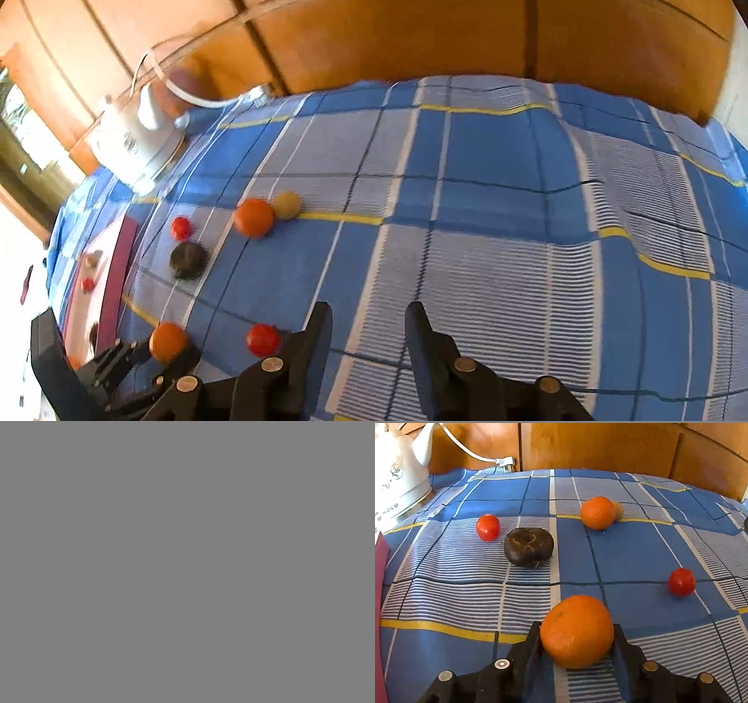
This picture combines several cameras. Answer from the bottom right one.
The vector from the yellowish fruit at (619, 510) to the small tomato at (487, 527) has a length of 0.153m.
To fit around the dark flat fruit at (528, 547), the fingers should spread 0.041m.
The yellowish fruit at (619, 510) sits 0.224m from the camera.
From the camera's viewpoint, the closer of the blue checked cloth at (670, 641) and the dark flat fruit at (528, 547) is the blue checked cloth.
